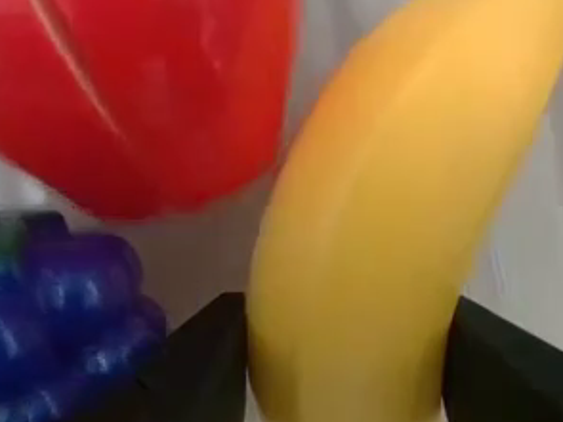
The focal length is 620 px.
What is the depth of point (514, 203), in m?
0.139
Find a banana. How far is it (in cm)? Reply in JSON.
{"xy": [413, 144], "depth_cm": 8.3}
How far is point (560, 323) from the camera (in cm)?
14.3
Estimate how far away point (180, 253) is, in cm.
12.6
